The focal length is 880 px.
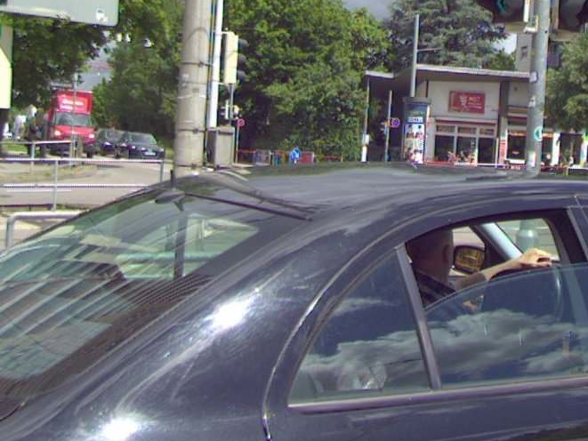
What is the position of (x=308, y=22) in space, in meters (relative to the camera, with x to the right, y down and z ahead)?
(1.04, -13.21, 59.96)

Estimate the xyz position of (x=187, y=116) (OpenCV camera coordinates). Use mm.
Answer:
(-1232, -1168, 10143)

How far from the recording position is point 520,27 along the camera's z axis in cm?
577

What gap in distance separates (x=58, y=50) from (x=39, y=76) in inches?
175

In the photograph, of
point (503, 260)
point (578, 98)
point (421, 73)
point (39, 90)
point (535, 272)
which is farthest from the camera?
point (421, 73)

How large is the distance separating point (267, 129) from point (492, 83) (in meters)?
15.6

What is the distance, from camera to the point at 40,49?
27117 millimetres

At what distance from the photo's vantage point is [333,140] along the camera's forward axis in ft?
188

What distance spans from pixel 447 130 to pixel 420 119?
912 cm

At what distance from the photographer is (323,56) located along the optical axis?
61642mm

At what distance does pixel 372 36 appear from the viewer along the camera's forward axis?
77.0 meters

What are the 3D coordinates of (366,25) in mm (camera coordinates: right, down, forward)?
(6691, -16997, 78158)

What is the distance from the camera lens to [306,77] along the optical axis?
2267 inches

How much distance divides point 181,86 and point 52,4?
433 centimetres

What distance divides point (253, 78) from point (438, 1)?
76.1ft

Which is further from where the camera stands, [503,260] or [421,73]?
[421,73]

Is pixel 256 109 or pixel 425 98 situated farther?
pixel 256 109

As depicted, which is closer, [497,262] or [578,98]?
[497,262]

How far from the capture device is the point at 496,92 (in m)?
55.3

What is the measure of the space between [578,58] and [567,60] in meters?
1.31

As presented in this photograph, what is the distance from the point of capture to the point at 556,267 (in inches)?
145

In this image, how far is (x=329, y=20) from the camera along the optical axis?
202 feet

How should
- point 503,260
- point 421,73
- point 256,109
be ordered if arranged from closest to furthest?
point 503,260, point 421,73, point 256,109
